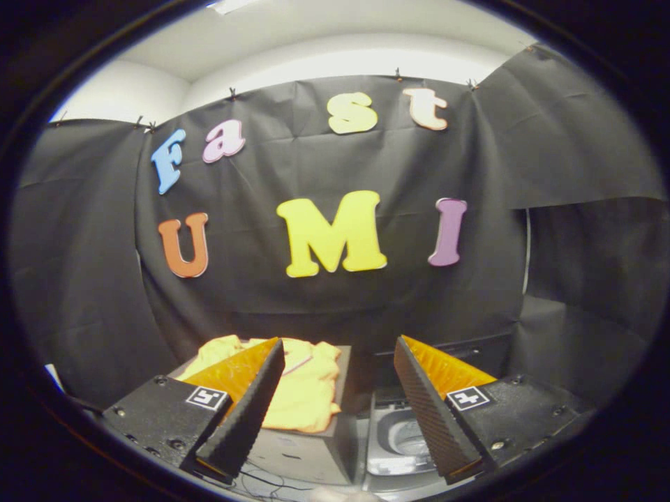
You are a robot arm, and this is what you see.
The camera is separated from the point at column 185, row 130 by 32 inches.
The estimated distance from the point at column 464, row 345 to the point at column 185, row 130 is 61 inches.
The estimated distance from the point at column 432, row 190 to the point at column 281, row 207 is 22 inches.
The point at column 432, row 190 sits 30 inches from the camera.
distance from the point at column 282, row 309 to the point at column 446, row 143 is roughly 40 inches
